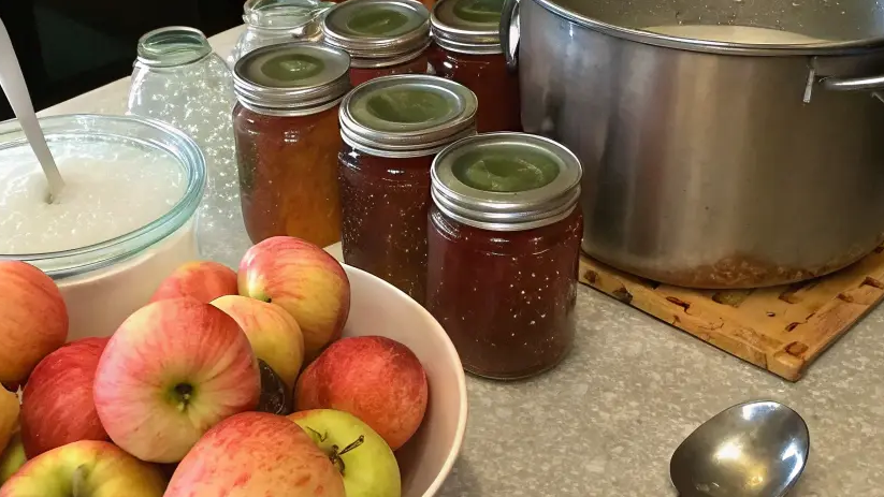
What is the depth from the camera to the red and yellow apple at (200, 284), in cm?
64.4
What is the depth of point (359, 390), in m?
0.587
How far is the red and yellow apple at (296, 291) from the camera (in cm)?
64.5
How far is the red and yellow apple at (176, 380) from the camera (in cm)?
51.8
